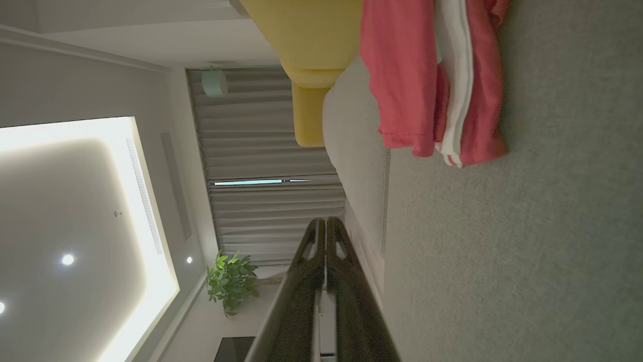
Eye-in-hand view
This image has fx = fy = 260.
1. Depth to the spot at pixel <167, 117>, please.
11.2 ft or so.
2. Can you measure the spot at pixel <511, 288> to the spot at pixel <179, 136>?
About 13.3 ft.
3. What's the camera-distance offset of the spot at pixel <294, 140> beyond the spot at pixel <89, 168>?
Roughly 4.6 ft farther from the camera.
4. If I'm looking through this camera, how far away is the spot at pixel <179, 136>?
11.8 ft.
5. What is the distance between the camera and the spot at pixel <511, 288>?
0.5 ft or so.
